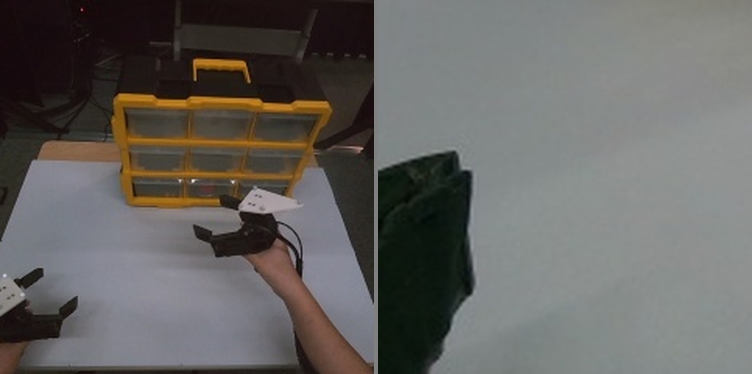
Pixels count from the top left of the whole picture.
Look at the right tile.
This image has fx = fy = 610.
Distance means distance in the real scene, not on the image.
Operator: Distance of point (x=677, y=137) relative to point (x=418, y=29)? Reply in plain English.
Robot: Around 145 millimeters, point to point.
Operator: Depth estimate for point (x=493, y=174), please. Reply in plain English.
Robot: I'd estimate 219 millimeters.
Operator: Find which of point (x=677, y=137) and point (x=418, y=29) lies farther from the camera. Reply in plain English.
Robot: That's point (x=418, y=29).
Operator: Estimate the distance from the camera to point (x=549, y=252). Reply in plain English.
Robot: Close to 189 millimeters.
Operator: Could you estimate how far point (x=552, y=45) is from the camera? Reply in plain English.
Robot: The camera is 286 millimeters from point (x=552, y=45).
